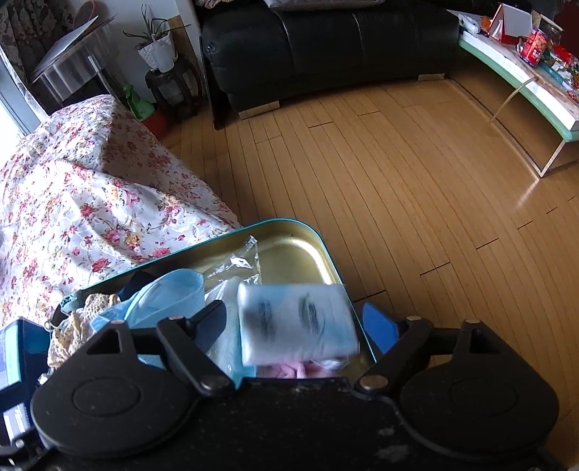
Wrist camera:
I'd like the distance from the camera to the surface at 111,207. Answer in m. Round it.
approximately 0.33 m
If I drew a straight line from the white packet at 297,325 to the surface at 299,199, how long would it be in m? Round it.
approximately 0.61 m
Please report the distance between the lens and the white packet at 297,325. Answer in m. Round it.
approximately 0.17 m
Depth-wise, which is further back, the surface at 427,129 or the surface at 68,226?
the surface at 427,129
